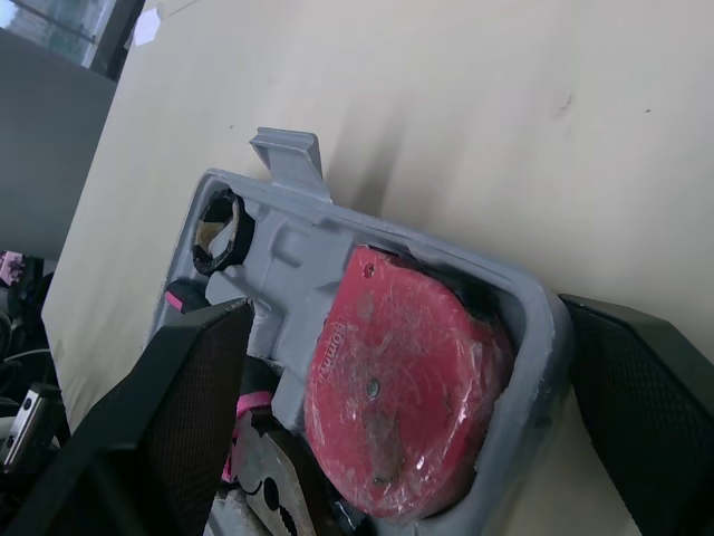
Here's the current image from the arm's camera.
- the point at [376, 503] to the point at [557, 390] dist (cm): 5
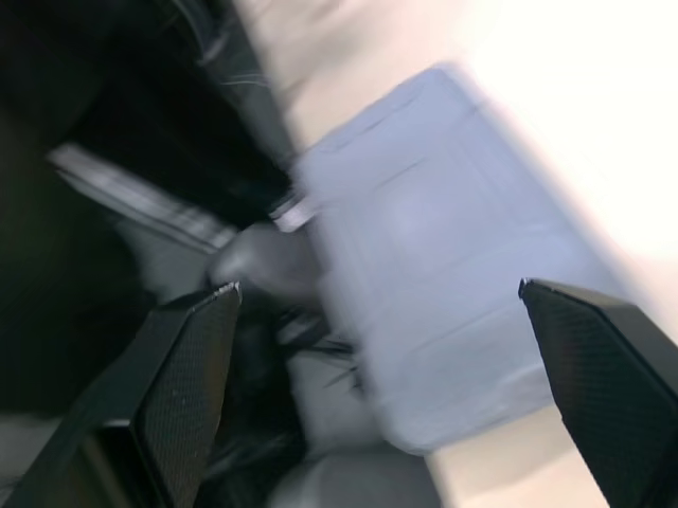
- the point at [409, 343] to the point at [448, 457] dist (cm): 7
